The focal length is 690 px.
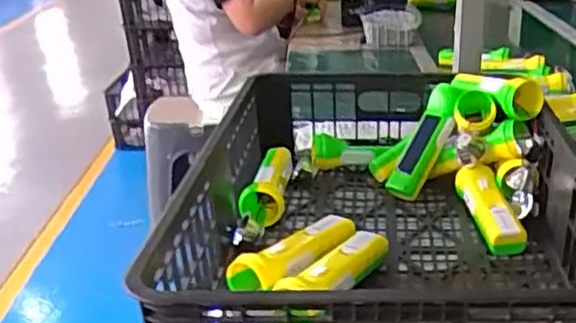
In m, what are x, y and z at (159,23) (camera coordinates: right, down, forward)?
(-0.239, -0.261, 1.386)

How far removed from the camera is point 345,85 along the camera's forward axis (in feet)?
2.64

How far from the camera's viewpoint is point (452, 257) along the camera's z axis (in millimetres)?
704

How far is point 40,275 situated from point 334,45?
1.20 metres

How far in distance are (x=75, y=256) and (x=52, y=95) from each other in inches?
34.07

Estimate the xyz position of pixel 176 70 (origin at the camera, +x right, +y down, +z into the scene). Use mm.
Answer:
(-221, -183, 1467)

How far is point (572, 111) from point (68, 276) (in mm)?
1452

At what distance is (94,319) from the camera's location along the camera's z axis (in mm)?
1931

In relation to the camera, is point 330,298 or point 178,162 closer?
point 330,298

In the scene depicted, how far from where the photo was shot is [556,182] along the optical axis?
70.3 cm

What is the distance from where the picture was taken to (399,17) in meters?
1.08

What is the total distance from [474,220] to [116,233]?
128.2 cm

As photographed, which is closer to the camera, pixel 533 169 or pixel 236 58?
pixel 533 169

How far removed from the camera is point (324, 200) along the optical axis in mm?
815

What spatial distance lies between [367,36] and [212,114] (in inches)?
15.88

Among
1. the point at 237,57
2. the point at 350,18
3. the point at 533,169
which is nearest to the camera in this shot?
the point at 533,169

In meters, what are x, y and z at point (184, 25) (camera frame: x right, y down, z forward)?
(-0.169, -0.228, 1.215)

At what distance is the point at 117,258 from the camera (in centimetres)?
186.0

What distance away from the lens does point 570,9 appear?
1240 mm

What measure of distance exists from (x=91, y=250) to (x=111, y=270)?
7.5 cm

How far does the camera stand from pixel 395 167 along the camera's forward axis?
2.639ft

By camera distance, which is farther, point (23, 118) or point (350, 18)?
point (23, 118)

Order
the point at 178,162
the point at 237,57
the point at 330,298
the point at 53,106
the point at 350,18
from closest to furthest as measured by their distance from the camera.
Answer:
the point at 330,298, the point at 350,18, the point at 237,57, the point at 178,162, the point at 53,106
